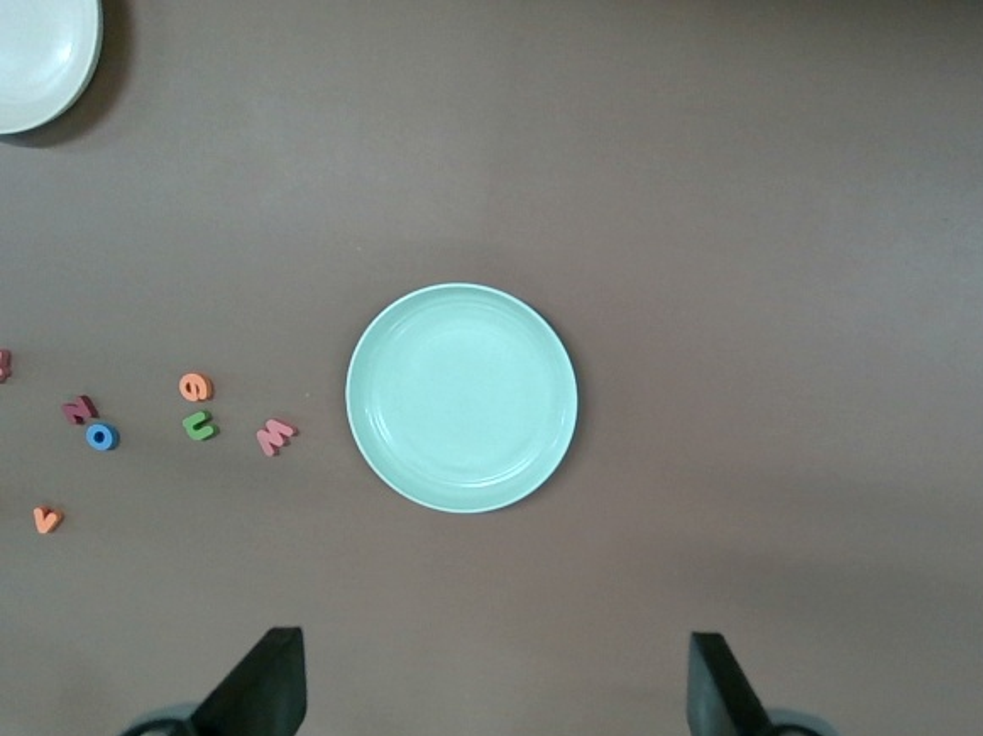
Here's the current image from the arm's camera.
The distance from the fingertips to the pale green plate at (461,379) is 42.3 cm.
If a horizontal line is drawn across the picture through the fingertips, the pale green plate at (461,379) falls above it.
